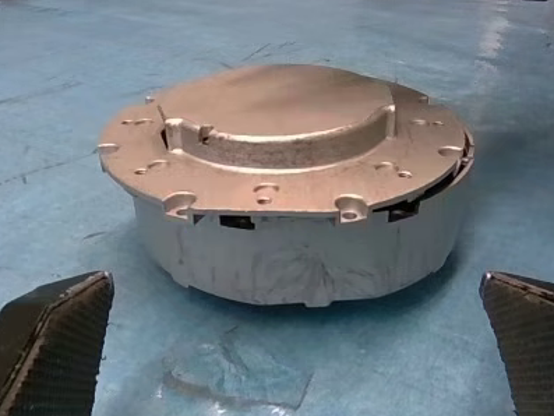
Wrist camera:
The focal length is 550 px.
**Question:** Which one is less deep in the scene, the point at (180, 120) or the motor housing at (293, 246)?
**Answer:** the motor housing at (293, 246)

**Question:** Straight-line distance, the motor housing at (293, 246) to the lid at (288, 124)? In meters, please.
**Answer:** 0.032 meters

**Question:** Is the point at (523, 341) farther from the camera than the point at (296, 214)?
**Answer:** no

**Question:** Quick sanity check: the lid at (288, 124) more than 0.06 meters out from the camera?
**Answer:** yes

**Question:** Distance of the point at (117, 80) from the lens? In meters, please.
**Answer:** 0.302 meters

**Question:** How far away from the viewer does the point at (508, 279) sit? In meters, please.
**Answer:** 0.093 meters

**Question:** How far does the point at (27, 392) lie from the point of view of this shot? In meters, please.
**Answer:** 0.064 meters

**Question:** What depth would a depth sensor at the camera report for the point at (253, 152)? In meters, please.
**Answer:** 0.130 meters

